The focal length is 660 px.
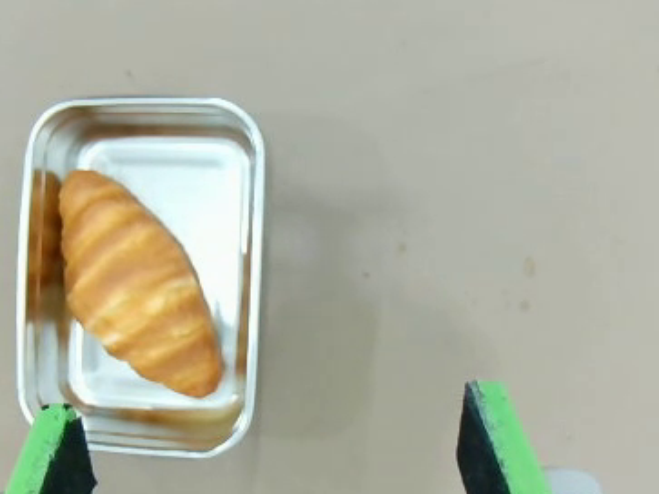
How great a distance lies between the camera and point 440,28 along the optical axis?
1.282ft

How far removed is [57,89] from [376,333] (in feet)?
0.809

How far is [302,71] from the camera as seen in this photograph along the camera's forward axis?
38.6 centimetres

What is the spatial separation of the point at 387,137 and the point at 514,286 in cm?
11.8

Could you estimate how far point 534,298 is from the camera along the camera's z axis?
1.289 feet

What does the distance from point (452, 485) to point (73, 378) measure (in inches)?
9.63

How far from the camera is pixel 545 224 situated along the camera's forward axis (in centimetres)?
39.4

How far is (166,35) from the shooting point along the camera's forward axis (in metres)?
0.381

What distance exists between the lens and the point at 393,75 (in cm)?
38.9

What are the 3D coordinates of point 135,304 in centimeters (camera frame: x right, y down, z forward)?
(-10.2, 3.0, 33.7)

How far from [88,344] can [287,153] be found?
0.545 ft

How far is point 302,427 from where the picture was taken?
385mm

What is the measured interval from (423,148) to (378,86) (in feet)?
0.150

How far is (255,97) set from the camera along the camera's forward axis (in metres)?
0.384

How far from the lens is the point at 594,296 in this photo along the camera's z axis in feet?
1.297

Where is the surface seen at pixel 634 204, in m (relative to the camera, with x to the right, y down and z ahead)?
(0.199, -0.028, 0.397)

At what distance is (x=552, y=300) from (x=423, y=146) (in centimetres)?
12.4

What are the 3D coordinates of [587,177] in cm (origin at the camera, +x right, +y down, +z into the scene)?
(16.4, -4.4, 39.5)
